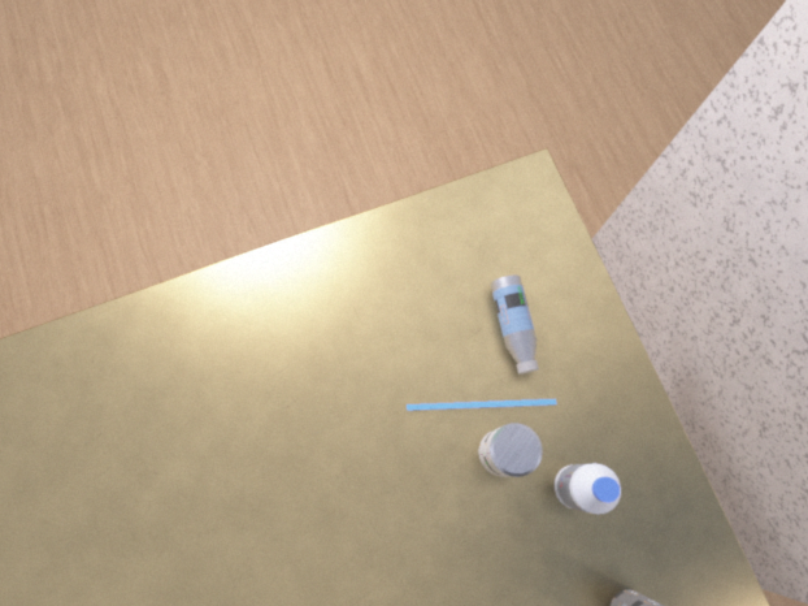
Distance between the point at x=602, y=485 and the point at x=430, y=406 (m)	0.26 m
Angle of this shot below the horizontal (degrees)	75 degrees
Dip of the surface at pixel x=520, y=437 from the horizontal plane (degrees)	0 degrees
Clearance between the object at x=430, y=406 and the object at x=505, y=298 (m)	0.04 m
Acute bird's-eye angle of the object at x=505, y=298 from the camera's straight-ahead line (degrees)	12 degrees
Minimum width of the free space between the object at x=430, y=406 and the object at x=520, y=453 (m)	0.03 m
